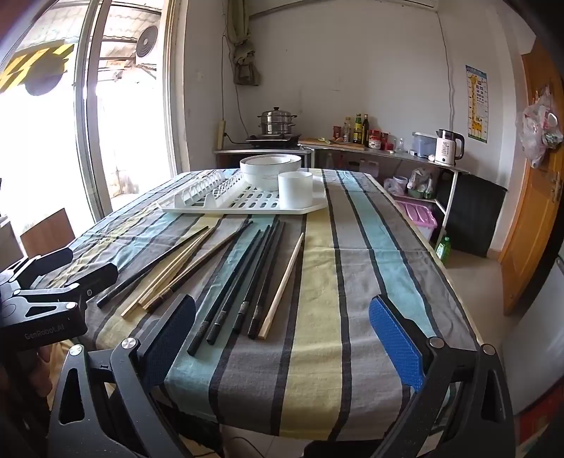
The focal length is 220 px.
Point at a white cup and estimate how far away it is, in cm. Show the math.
Position in the image: (294, 185)
Opposite edges: (278, 191), (312, 189)
Apparent span = sqrt((312 - 278)^2 + (191 - 189)^2) = 34 px
True span: about 6.5 cm
Distance = focal length * true span / apparent span = 220 * 6.5 / 34 = 42.1 cm
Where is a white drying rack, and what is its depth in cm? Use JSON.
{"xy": [226, 201], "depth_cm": 47.0}
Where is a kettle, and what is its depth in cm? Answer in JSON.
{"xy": [445, 155], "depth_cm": 100.3}
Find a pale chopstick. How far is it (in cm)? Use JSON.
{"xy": [269, 319], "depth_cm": 19.8}
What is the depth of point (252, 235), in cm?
34.5
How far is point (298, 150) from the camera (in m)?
1.324
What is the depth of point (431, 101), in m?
1.164
